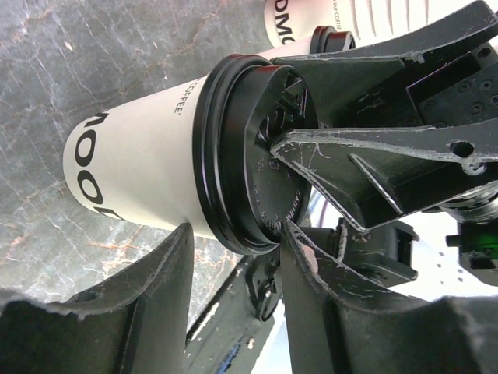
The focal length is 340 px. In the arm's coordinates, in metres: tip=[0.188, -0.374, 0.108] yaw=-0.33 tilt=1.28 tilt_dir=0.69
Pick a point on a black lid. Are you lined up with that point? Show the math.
Black lid: at (254, 99)
Spot straight below the gripper: (89, 227)
Gap right in the picture ≈ -0.022 m, after correcting for the viewing angle (in raw pixels, the point is right of the landing spot)
Gap up in the picture ≈ 0.049 m
Picture right, in the arm's axes = (cos(yaw), sin(yaw)) = (cos(-0.33), sin(-0.33)) = (0.946, -0.324)
Picture up, in the arm's axes = (-sin(yaw), cos(yaw)) = (0.324, 0.946)
Move = gap right × picture right + gap up × picture up = -0.022 × (0.946, -0.324) + 0.049 × (0.324, 0.946) = (-0.005, 0.053) m
Goal = tip + move = (0.188, -0.374) + (-0.005, 0.053) = (0.183, -0.321) m
Distance to move = √((-0.005)² + 0.053²) = 0.053 m
Lined up (within 0.02 m)? 0.053 ≥ 0.02, so no
